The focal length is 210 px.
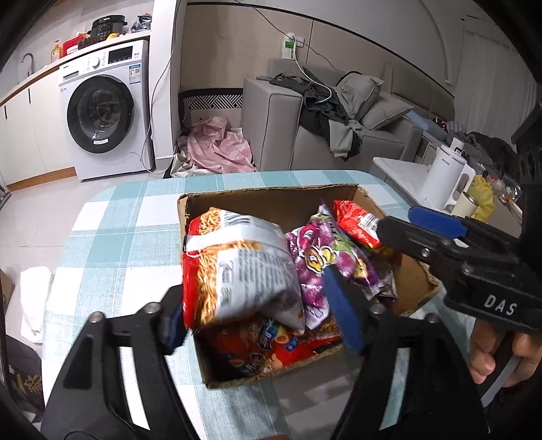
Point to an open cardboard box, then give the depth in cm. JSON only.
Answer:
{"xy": [271, 195], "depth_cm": 19.6}

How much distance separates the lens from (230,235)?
0.118 metres

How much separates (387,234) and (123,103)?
125.1 centimetres

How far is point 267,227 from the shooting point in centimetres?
13.6

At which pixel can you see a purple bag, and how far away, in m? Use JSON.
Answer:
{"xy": [325, 257], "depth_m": 0.155}

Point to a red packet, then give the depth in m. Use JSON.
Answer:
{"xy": [358, 220], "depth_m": 0.166}

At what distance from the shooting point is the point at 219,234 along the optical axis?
0.118 m

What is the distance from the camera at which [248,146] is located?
4.545 feet

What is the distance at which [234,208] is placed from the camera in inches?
7.62

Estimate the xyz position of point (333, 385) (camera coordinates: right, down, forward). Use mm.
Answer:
(67, 169, 143)

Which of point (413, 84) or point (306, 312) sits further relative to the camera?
point (413, 84)

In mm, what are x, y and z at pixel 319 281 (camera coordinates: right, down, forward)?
(40, 51, 143)

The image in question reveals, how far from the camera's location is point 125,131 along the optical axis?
0.925m

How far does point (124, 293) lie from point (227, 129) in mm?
1652

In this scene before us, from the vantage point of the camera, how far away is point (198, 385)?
133mm

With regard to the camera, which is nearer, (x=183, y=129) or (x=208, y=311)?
(x=208, y=311)

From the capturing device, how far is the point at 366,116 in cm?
134.4

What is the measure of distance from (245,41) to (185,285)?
5.842 feet

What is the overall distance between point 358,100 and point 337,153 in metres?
0.527

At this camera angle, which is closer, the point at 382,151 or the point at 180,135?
the point at 382,151

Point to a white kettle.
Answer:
(444, 176)

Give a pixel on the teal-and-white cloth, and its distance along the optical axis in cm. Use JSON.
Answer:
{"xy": [129, 220], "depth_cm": 27.7}

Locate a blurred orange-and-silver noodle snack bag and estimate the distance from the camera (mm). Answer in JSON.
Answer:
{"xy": [236, 266], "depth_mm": 102}
